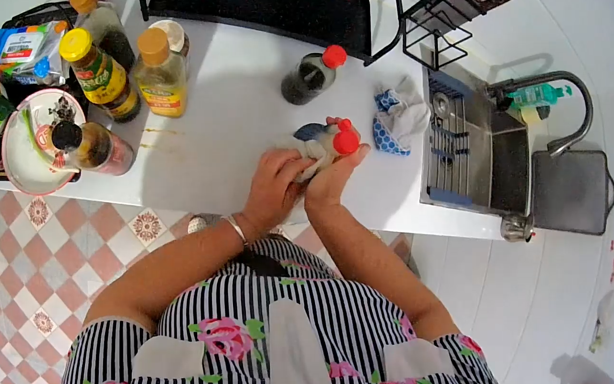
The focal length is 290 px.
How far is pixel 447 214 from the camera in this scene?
2.484 feet

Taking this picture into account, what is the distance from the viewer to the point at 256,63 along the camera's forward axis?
545 millimetres

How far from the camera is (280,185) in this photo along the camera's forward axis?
1.355 feet

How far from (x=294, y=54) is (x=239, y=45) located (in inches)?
4.59

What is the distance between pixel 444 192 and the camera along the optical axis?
827 millimetres

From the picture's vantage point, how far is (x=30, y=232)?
96.7cm

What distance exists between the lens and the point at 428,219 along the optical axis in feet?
2.360

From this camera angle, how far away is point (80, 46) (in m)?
0.208

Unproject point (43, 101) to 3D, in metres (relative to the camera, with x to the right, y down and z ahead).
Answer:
(-0.426, -0.162, 0.322)

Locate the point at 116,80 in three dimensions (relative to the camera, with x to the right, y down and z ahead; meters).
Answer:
(-0.248, -0.155, 0.311)

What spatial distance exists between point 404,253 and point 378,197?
1247 millimetres

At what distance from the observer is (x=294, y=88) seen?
49.4 cm

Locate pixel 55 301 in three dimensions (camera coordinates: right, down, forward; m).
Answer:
(-1.226, 0.545, 0.979)

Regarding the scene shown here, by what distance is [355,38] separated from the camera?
0.600m
